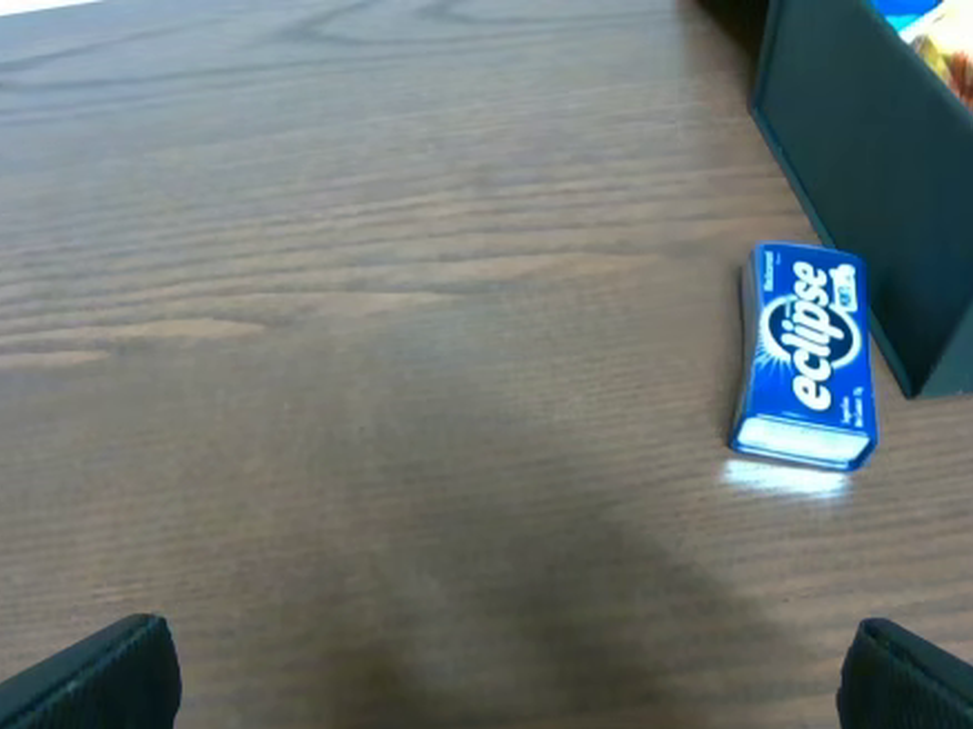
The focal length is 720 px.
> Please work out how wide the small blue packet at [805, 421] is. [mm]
Just about 37mm.
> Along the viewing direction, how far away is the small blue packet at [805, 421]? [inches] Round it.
It's 8in away.
